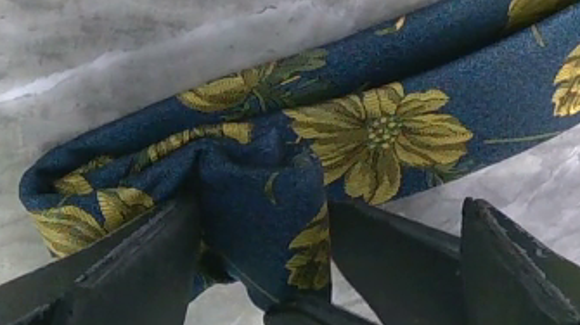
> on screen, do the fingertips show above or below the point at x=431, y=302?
above
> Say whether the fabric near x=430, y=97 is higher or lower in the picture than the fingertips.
higher
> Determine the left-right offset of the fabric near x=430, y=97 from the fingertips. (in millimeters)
24 right
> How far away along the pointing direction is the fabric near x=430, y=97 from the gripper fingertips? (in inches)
1.2
